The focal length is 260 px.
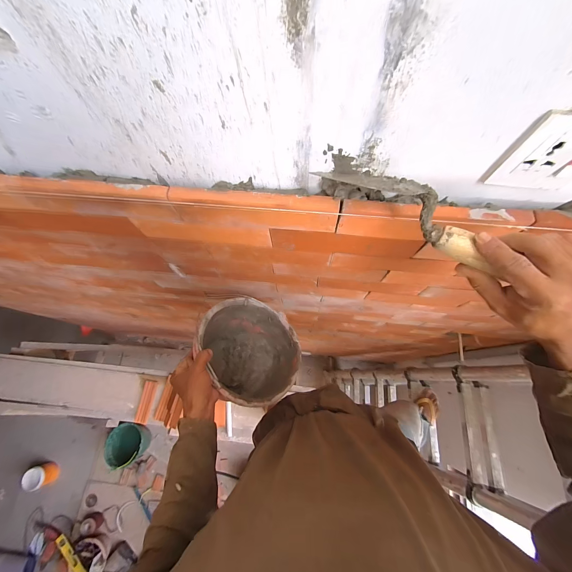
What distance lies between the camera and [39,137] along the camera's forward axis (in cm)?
32.4

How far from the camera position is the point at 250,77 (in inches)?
9.10

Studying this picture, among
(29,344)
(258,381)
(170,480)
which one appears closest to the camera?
(170,480)

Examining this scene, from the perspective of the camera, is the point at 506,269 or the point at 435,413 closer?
the point at 506,269

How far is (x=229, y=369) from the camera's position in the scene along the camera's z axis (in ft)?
2.190

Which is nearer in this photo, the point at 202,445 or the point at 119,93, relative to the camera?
the point at 119,93

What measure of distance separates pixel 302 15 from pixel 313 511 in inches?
15.30

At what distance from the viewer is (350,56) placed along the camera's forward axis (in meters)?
0.208

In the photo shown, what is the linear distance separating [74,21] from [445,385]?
175.3 centimetres

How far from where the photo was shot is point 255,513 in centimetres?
22.9

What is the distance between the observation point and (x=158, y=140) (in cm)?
30.9

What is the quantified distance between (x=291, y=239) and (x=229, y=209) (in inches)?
4.46

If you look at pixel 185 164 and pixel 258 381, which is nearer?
pixel 185 164

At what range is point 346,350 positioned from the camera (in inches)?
67.94

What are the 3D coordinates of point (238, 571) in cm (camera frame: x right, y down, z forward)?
(-3.5, 20.7, 18.8)

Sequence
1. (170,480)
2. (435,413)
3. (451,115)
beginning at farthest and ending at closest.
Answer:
(435,413)
(170,480)
(451,115)

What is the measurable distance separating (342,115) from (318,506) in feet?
1.182

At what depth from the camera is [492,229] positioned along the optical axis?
0.314 meters

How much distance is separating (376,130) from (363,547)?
1.187 feet

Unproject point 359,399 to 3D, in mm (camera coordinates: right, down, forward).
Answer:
(513, 786, 1794)

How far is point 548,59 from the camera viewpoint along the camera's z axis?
0.194m

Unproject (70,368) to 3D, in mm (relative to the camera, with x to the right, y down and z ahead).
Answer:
(-1184, 455, 1420)

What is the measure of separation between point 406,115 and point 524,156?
0.438 ft
